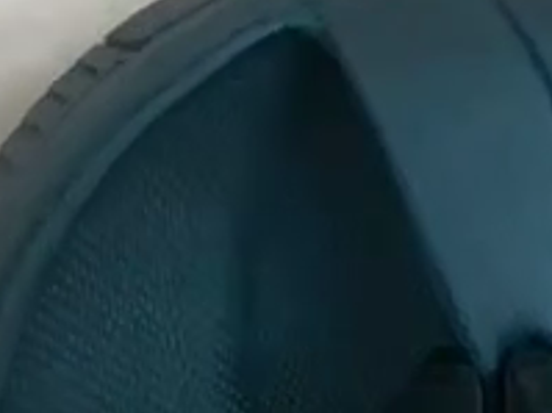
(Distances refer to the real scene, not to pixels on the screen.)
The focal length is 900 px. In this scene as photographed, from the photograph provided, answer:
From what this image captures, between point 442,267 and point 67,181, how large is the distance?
0.142 ft

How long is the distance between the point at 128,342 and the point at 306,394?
0.028 meters

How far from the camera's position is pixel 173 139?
0.117 meters

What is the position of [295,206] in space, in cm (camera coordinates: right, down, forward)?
(0.3, 0.0, 12.7)

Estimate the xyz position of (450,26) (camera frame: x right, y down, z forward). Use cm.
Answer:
(2.2, -2.2, 10.9)

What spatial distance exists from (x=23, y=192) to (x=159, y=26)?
0.026m

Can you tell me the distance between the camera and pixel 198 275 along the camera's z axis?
123mm

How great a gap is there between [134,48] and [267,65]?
0.017 meters

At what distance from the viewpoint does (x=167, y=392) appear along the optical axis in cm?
12.3

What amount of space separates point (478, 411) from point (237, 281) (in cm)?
5.0

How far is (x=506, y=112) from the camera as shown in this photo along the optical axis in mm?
106

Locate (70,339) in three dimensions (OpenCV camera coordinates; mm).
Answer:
(-25, 16, 115)

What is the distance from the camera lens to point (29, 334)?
11.1 centimetres

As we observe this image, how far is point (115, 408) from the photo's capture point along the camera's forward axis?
0.390ft

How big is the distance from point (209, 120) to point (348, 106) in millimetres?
20

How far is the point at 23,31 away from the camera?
125 mm

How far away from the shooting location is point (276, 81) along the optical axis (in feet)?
0.396

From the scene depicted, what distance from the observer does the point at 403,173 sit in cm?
10.2
